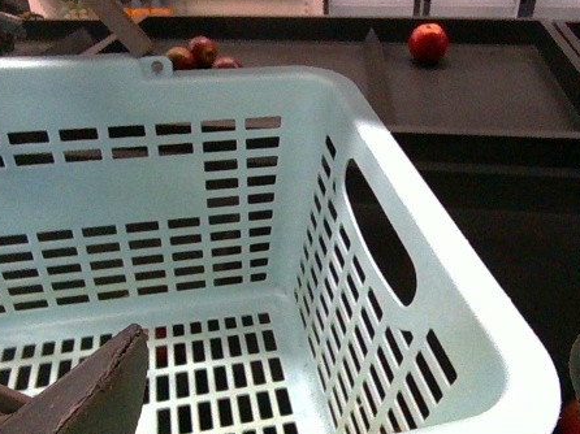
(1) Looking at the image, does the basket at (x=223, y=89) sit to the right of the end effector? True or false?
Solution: false
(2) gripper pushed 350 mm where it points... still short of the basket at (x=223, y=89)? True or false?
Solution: false
